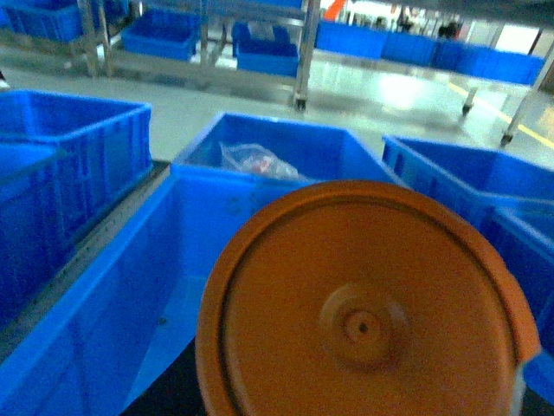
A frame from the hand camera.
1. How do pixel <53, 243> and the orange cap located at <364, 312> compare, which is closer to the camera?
Should be the orange cap located at <364, 312>.
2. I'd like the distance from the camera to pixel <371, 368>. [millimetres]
86 mm, roughly.
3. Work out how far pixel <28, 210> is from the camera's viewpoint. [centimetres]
Depth: 41.5 cm.
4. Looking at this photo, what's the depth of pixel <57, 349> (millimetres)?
194 mm or so.
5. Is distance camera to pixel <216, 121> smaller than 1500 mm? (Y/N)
Y
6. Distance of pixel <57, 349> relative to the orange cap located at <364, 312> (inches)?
My estimate is 7.3 in.
